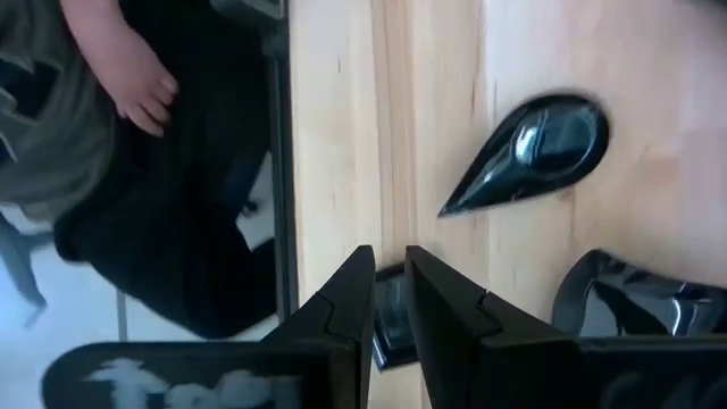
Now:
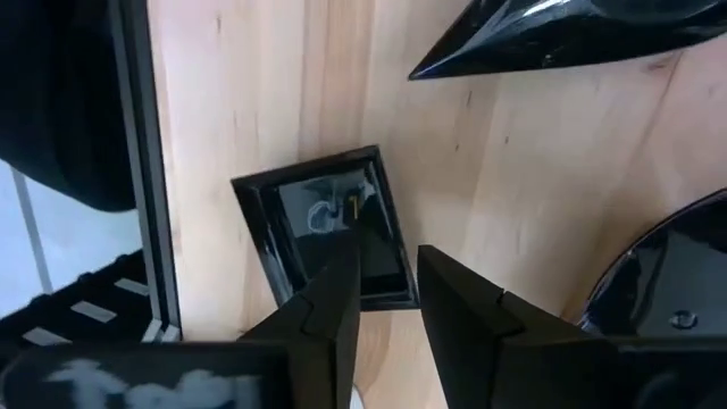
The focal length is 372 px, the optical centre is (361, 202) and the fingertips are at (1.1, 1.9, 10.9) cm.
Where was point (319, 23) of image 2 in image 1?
[388, 193]
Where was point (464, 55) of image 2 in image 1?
[467, 199]
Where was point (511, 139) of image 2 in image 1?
[501, 244]
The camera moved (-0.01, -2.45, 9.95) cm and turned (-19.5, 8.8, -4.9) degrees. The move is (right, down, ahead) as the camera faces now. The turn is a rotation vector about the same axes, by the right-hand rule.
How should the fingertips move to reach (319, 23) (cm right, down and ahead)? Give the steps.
Same point in image 1: (388, 193)
Lens distortion: small
Corrected for the turn = (388, 193) rotated by (19.5, -8.8, 4.9) degrees = (337, 60)
Shift in y = 60 - 23 = 37 px
Pixels from centre = 60 - 202 = -142 px
Depth = (focal length * move down - pixels from centre * move ahead) / shift = (372 * (-2.45) - (-142) * 9.95) / 37 = (-911.4 - (-1412.9)) / 37 = 501.5 / 37 = 13.6 cm
Right of the camera = (x - centre x) * depth / focal length = (319 - 361) * 13.6 / 372 = -1.5 cm
Down from the camera = (y - centre y) * depth / focal length = (23 - 202) * 13.6 / 372 = -6.5 cm
From the fingertips = (right, down, depth) - fingertips = (-1.5, -6.5, 13.6) - (1.1, 1.9, 10.9) = (-2.6, -8.4, 2.7) cm
Between the fingers? no
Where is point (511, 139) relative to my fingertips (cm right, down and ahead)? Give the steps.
Same point in image 1: (501, 244)
Lens distortion: small
Corrected for the turn = (501, 244) rotated by (19.5, -8.8, 4.9) degrees = (441, 126)
Shift in x = 441 - 511 = -70 px
Pixels from centre = 441 - 361 = 80 px
Depth = (focal length * move right - pixels from centre * move ahead) / shift = (372 * (-0.01) - 80 * 9.95) / (-70) = (-3.72 - 796) / (-70) = -799.72 / (-70) = 11.4 cm
Right of the camera = (x - centre x) * depth / focal length = (511 - 361) * 11.4 / 372 = 4.6 cm
Down from the camera = (y - centre y) * depth / focal length = (139 - 202) * 11.4 / 372 = -1.9 cm
From the fingertips = (right, down, depth) - fingertips = (4.6, -1.9, 11.4) - (1.1, 1.9, 10.9) = (3.5, -3.8, 0.5) cm
Between the fingers? no
